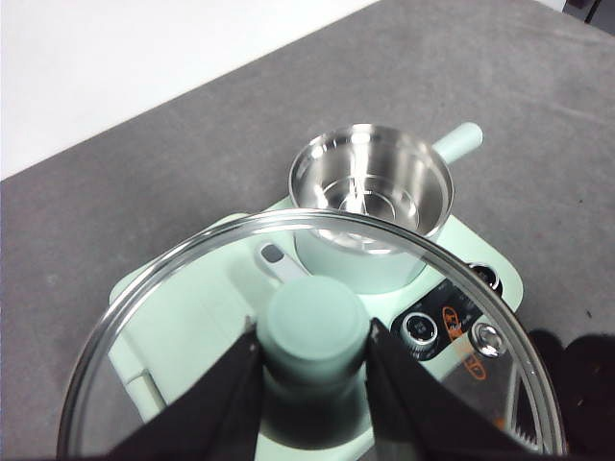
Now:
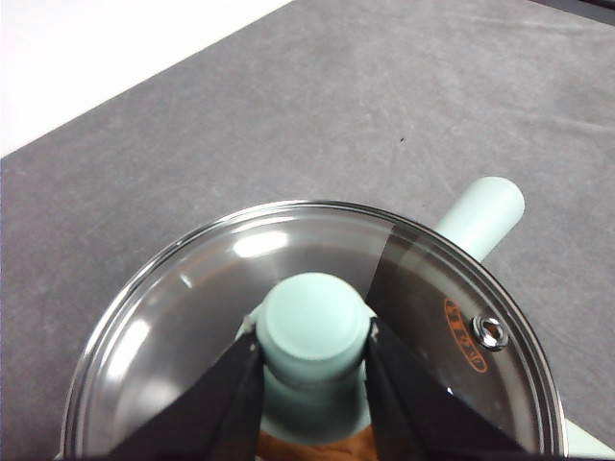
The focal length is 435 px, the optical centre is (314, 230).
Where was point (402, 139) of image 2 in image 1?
[442, 104]
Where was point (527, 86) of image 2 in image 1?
[539, 79]
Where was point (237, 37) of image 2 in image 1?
[344, 22]
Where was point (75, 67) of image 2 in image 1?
[246, 35]
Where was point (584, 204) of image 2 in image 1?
[547, 158]
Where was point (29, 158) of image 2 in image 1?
[214, 89]
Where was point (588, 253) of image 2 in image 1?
[538, 184]
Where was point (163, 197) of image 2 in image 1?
[292, 121]
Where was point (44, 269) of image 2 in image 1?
[228, 150]
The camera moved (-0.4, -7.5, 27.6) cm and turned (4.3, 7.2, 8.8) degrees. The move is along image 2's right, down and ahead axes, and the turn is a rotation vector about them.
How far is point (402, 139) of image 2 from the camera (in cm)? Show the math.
Same point in image 1: (442, 104)
Lens distortion: small
With the camera's turn undone = (442, 104) rotated by (-4.3, -7.2, -8.8) degrees = (366, 128)
Disparity in x = 366 − 402 = -36 px
Pixels from centre = 366 − 314 = 52 px
Depth = (focal length × move right − pixels from centre × move ahead) / disparity = (435 × (-0.4) − 52 × 27.6) / (-36) = (-174 − 1435.2) / (-36) = -1609.2 / (-36) = 44.7 cm
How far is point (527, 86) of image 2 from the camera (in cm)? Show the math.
Same point in image 1: (539, 79)
Lens distortion: small
With the camera's turn undone = (539, 79) rotated by (-4.3, -7.2, -8.8) degrees = (448, 95)
Disparity in x = 448 − 527 = -79 px
Pixels from centre = 448 − 314 = 134 px
Depth = (focal length × move right − pixels from centre × move ahead) / disparity = (435 × (-0.4) − 134 × 27.6) / (-79) = (-174 − 3698.4) / (-79) = -3872.4 / (-79) = 49.0 cm
